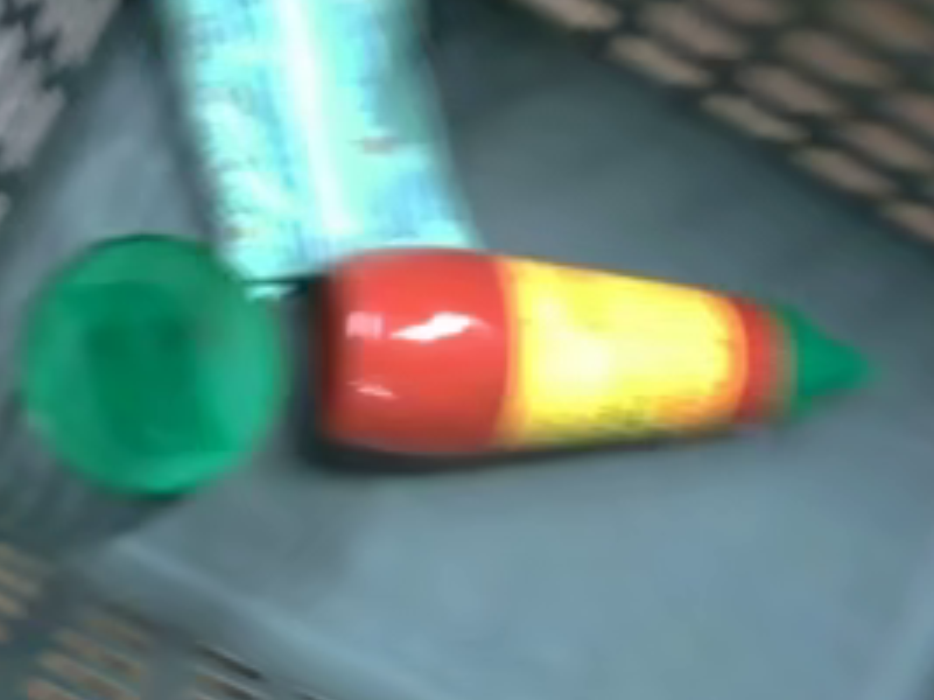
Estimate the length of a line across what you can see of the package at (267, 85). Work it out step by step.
Actual span ≈ 7.5 cm
Endpoints: (182, 98), (420, 62)
Span in pixels = sqrt((420 - 182)^2 + (98 - 62)^2) = 241 px
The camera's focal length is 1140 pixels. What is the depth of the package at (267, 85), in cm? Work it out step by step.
Distance from the camera = focal length * actual span / span in pixels = 1140 * 7.5 / 241 = 35.5 cm
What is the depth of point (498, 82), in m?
0.382
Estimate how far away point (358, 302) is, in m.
0.319
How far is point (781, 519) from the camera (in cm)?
39.9
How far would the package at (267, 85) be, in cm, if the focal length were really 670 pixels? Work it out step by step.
Distance from the camera = focal length * actual span / span in pixels = 670 * 7.5 / 241 = 20.9 cm
